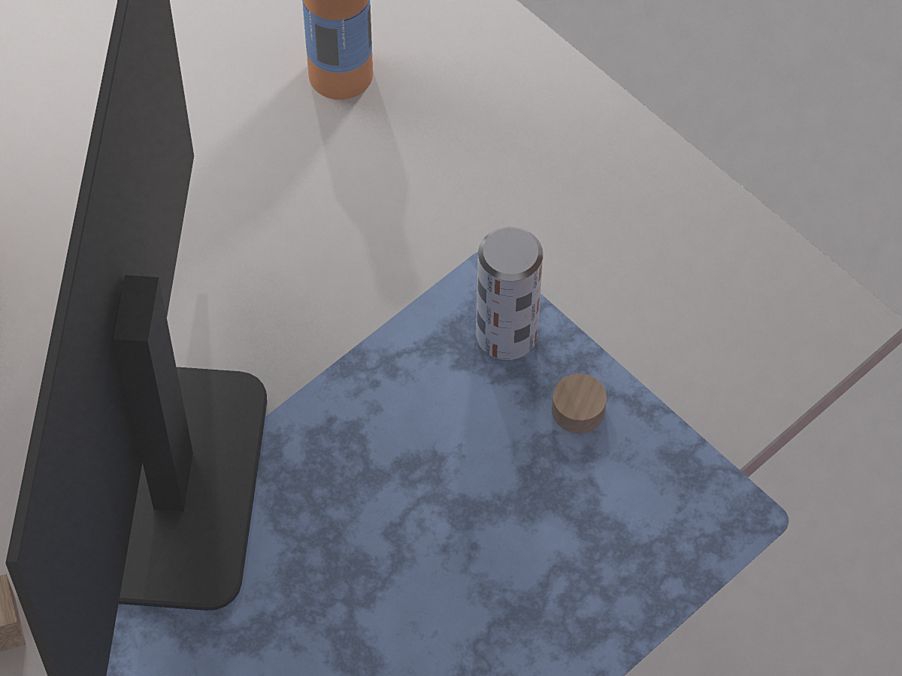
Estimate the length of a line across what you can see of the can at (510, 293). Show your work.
Physical size ≈ 5.1 cm
Edges: (477, 292), (540, 295)
Size in pixels = sqrt((540 - 477)^2 + (295 - 292)^2) = 63 px
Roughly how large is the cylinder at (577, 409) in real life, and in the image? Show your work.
Physical size ≈ 5.0 cm
Edges: (575, 433), (582, 374)
Size in pixels = sqrt((582 - 575)^2 + (433 - 374)^2) = 59 px
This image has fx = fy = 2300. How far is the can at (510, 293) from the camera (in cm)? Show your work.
Depth = focal length * physical size / size in pixels = 2300 * 5.1 / 63 = 186.2 cm
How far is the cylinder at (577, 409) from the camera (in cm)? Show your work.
Depth = focal length * physical size / size in pixels = 2300 * 5.0 / 59 = 194.9 cm
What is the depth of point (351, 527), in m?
1.886
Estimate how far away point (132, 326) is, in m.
1.657
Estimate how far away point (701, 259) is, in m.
2.025
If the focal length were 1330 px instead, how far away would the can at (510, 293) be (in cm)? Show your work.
Depth = focal length * physical size / size in pixels = 1330 * 5.1 / 63 = 107.7 cm
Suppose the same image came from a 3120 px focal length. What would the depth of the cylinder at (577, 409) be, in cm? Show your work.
Depth = focal length * physical size / size in pixels = 3120 * 5.0 / 59 = 264.4 cm
